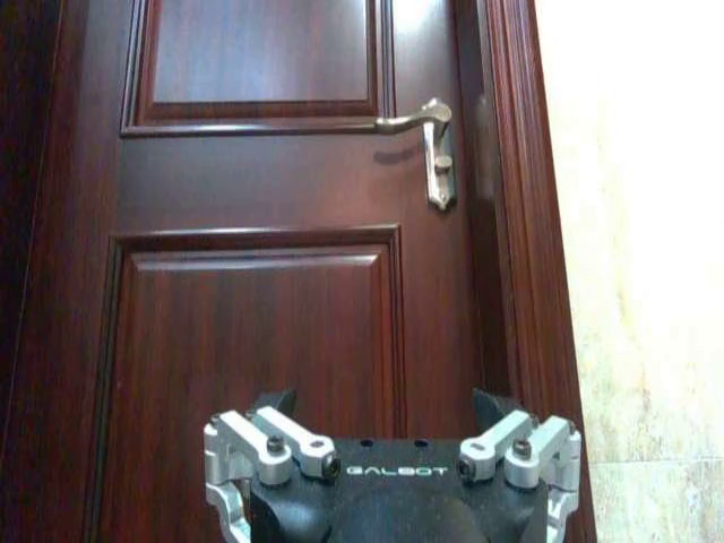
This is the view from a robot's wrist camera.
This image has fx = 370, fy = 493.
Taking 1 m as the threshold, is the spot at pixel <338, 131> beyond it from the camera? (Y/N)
N
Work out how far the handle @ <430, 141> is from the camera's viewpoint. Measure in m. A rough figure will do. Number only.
0.59
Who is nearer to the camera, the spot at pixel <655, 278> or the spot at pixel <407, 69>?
spot at pixel <655, 278>
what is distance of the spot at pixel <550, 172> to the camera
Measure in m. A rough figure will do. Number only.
0.47
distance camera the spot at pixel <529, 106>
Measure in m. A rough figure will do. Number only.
0.49
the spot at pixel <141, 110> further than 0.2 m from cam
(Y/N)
Y
